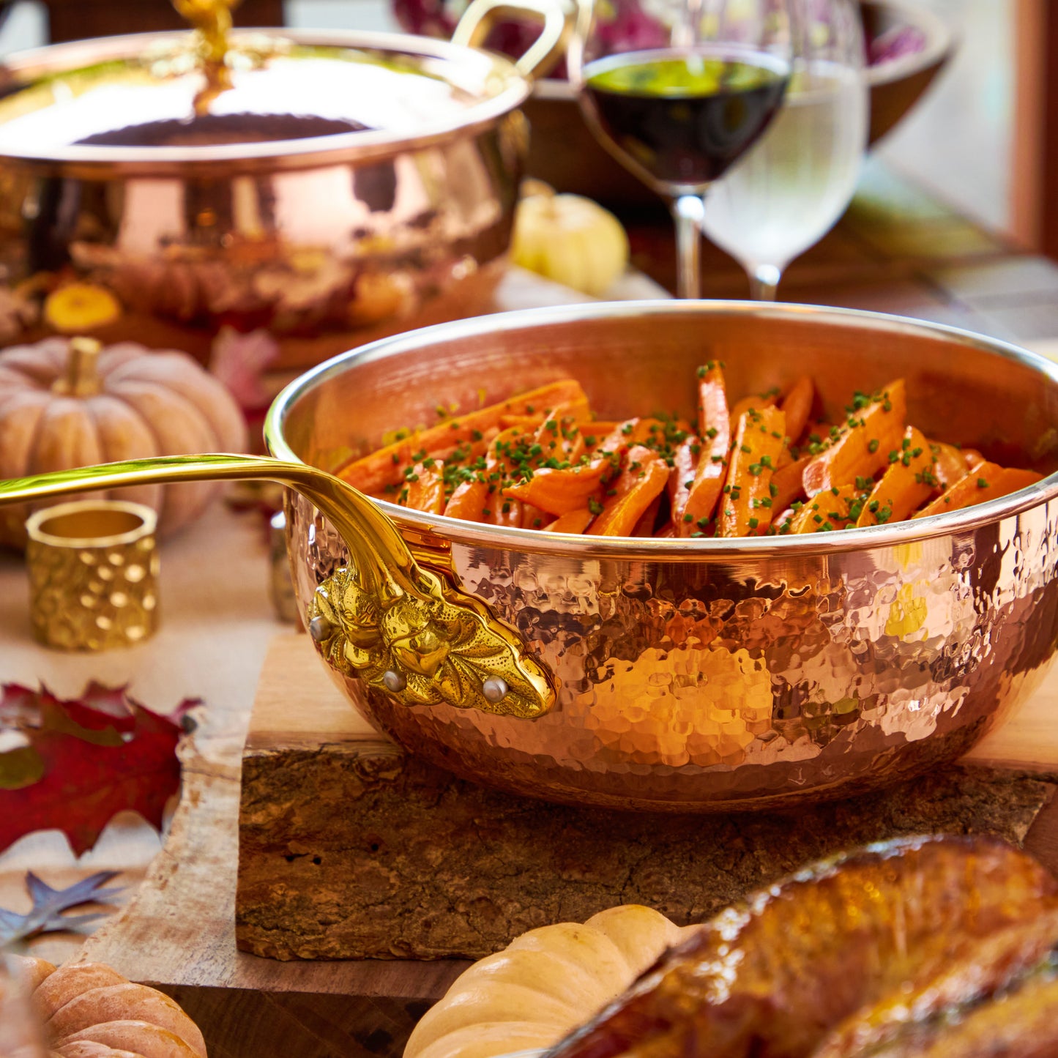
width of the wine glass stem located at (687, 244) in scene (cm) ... 1
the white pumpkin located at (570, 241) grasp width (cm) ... 6
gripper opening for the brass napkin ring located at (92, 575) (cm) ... 5
